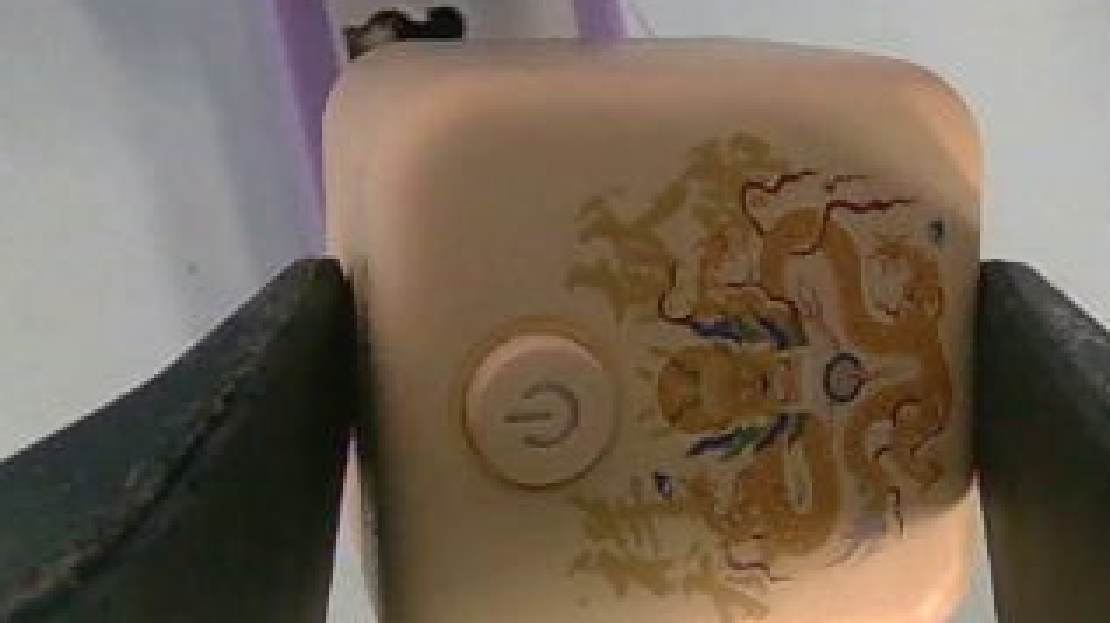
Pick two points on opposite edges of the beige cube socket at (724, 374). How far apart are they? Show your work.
Real size ≈ 5.4 cm
Edge pixels: (369, 374), (971, 374)
Size in pixels = 971 - 369 = 602 px
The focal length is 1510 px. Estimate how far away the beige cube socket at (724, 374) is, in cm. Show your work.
Distance from the camera = focal length × real size / size in pixels = 1510 × 5.4 / 602 = 13.5 cm
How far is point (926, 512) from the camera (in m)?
0.137
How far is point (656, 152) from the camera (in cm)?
12.9
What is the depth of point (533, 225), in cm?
12.6
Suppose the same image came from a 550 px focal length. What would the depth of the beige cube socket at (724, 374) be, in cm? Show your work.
Distance from the camera = focal length × real size / size in pixels = 550 × 5.4 / 602 = 4.9 cm
